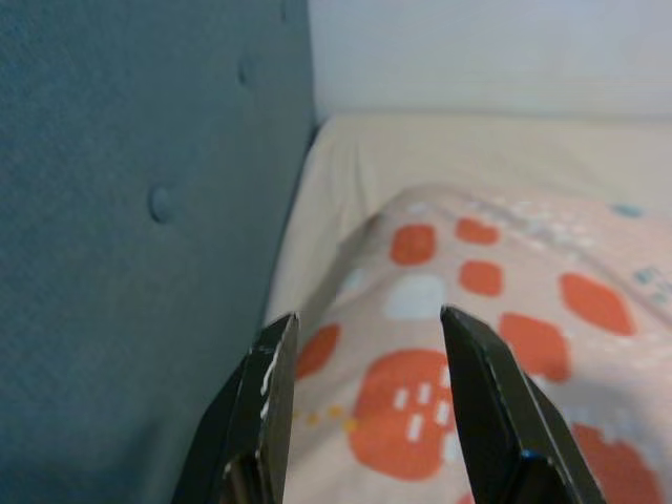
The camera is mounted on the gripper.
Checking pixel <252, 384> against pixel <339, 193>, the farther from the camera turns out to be pixel <339, 193>.
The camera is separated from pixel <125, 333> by 225 mm.
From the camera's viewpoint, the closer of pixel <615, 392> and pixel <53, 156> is pixel <53, 156>.
